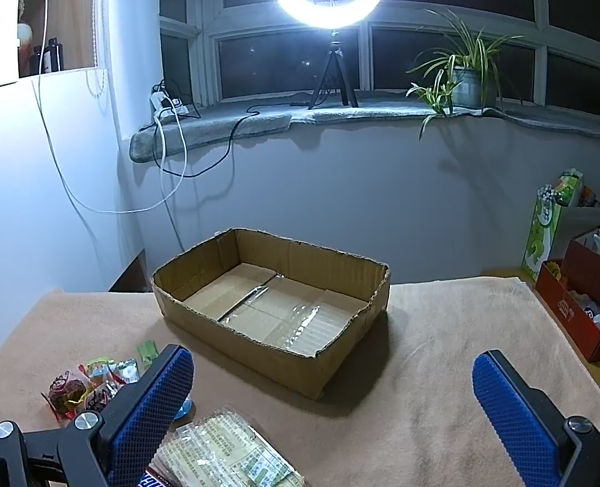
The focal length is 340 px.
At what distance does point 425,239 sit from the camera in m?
0.833

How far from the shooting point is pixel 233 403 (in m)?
0.299

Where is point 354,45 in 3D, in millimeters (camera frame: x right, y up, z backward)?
(221, 867, -1288)

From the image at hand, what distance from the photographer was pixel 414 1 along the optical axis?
1.138m

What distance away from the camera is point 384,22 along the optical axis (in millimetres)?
1198

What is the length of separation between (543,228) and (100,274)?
111.8 cm

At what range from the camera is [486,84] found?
604mm

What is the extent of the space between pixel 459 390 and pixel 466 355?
0.165 ft

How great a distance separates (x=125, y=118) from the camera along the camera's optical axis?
774 mm

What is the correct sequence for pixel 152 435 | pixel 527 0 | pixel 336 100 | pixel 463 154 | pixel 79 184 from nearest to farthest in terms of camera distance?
pixel 152 435, pixel 79 184, pixel 463 154, pixel 336 100, pixel 527 0

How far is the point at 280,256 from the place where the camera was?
47.2 centimetres

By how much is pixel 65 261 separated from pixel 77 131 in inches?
11.17

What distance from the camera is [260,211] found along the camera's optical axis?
2.736 feet

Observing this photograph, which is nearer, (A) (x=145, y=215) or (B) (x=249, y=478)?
(B) (x=249, y=478)

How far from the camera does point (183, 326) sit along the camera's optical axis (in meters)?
0.386

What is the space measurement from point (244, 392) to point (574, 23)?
2.025 m

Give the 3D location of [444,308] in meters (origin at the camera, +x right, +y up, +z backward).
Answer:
(0.178, -0.081, -0.389)

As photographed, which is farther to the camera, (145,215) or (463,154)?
(145,215)

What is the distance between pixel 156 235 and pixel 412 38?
1293mm

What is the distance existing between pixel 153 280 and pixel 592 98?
6.820ft

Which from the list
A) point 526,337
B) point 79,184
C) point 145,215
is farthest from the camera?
point 145,215

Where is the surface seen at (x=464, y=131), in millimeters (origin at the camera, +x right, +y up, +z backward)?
(381, 267, -698)

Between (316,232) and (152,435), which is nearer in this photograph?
(152,435)
